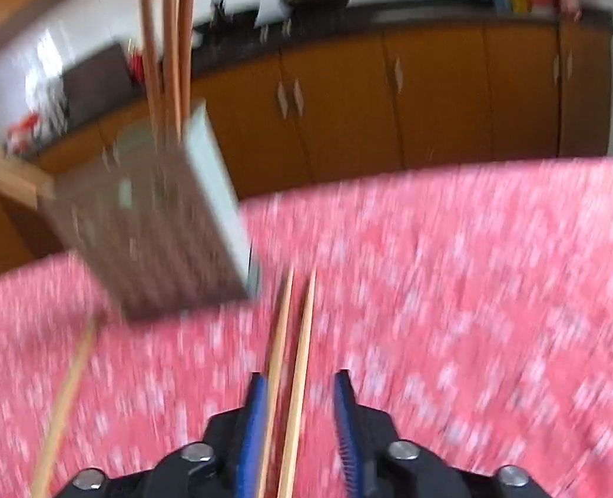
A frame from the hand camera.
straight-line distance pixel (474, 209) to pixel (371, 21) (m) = 1.189
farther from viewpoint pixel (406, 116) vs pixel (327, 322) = pixel (406, 116)
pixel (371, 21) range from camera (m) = 1.168
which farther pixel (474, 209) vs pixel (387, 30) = pixel (387, 30)
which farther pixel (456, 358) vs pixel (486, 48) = pixel (486, 48)
